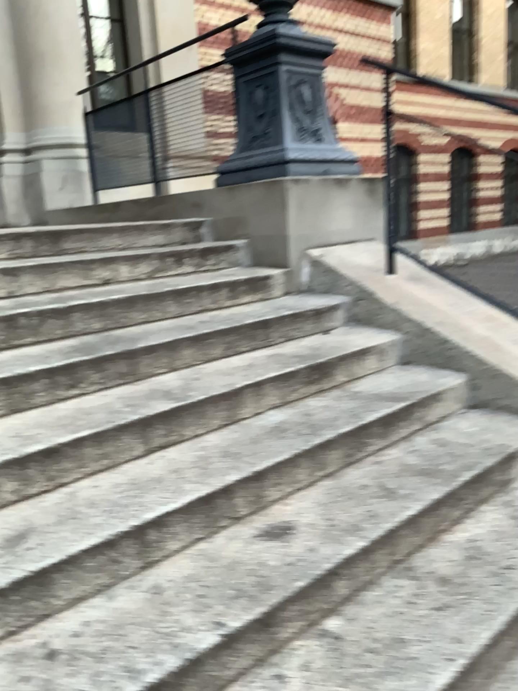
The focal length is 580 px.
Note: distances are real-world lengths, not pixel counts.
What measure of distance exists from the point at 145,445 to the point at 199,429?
19 cm

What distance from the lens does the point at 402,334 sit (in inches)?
103

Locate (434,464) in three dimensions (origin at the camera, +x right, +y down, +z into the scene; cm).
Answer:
(61, 44, 199)

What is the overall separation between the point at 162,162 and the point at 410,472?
3259 millimetres

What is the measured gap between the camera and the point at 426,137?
2.73 meters

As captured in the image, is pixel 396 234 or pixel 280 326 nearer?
pixel 280 326

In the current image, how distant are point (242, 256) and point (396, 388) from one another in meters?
1.23

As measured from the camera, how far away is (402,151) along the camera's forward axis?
2830 millimetres

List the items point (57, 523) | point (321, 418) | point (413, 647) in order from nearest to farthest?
point (413, 647) < point (57, 523) < point (321, 418)

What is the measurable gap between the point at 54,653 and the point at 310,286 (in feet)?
6.99

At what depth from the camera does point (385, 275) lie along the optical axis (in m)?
3.00

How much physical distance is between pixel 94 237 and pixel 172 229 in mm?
453

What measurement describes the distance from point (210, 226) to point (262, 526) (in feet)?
6.83

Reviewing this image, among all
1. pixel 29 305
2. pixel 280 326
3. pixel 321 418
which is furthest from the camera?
pixel 280 326

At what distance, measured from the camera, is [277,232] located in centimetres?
301

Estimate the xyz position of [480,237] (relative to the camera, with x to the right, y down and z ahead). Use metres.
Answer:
(1.00, -0.45, 2.60)

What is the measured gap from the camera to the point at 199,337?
2439mm

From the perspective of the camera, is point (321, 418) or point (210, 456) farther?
point (321, 418)

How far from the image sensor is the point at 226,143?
12.5ft

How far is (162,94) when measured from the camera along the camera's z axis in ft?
14.3

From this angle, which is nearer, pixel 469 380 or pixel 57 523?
pixel 57 523

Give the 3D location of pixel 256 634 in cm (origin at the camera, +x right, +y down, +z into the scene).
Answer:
(0, 68, 132)

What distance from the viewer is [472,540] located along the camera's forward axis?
1760 mm
